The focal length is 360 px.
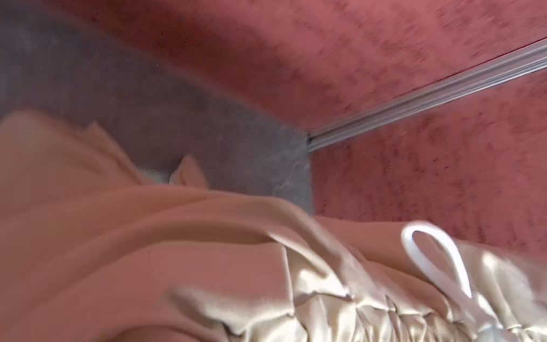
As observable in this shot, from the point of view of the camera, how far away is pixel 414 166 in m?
0.789

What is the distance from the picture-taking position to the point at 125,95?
0.516 meters

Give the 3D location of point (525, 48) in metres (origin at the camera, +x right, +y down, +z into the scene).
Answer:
(0.426, -0.196, 0.679)

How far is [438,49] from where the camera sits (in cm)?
65.8

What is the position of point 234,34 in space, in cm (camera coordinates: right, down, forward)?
(-6.4, -19.9, 56.8)

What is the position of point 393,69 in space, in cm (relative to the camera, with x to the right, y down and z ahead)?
(21.6, -17.5, 70.1)

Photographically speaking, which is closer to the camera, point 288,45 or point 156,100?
point 156,100

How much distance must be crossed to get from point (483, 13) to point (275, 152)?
0.407m

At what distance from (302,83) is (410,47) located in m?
0.191

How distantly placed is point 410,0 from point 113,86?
1.430ft

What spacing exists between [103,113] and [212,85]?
0.776 feet

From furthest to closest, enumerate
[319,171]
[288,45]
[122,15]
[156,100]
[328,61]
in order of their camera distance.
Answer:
[319,171]
[328,61]
[288,45]
[156,100]
[122,15]

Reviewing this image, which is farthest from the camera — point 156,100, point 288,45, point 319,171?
point 319,171

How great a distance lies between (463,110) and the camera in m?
0.753

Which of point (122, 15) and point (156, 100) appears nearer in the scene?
point (122, 15)

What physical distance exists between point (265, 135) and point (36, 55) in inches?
17.34

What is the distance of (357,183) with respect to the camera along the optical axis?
2.835 ft

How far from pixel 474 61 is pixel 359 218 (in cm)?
35.9

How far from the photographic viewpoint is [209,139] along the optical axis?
0.632 m

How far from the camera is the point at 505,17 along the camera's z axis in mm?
596

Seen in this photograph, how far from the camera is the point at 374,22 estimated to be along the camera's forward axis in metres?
0.575

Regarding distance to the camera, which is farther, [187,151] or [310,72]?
[310,72]

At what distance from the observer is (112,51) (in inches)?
20.33
